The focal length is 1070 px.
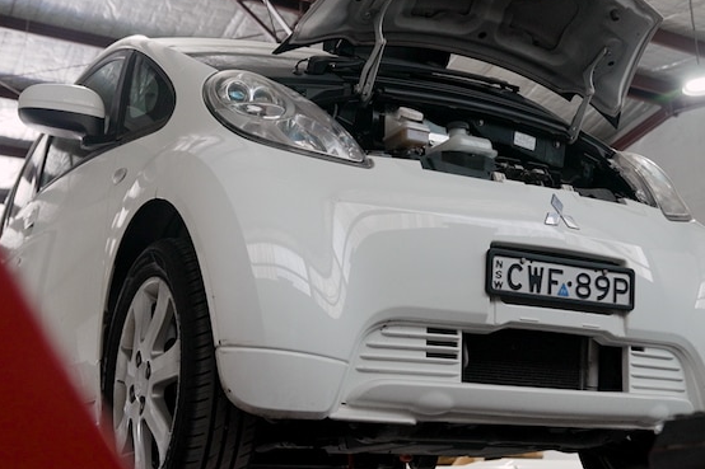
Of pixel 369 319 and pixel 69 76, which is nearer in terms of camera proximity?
pixel 369 319

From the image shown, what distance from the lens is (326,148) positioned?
2.48m

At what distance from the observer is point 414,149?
2830 millimetres

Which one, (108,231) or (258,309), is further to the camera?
(108,231)

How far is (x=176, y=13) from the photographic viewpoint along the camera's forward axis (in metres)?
11.8

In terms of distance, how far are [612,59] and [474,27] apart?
0.46 m

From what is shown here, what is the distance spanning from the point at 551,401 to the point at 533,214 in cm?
44

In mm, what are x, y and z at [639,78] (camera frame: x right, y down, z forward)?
(3561, -1942, 13389)

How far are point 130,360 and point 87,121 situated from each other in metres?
0.73

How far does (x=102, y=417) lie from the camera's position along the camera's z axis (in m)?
2.66

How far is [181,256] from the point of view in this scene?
7.79 feet

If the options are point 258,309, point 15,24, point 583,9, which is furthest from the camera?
point 15,24

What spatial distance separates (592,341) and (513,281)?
13.4 inches

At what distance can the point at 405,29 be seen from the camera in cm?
309

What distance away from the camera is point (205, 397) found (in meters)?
2.26

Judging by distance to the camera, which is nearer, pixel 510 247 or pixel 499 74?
pixel 510 247

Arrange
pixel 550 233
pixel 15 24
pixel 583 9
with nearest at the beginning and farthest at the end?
1. pixel 550 233
2. pixel 583 9
3. pixel 15 24

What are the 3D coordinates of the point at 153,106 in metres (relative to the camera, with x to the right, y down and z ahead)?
(-0.54, -0.35, 2.88)

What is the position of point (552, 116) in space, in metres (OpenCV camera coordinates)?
(0.62, -0.37, 3.35)

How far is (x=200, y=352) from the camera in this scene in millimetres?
2258

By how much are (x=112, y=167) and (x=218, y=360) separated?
3.04 ft

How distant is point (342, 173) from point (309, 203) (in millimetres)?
154

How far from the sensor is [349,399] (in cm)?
228
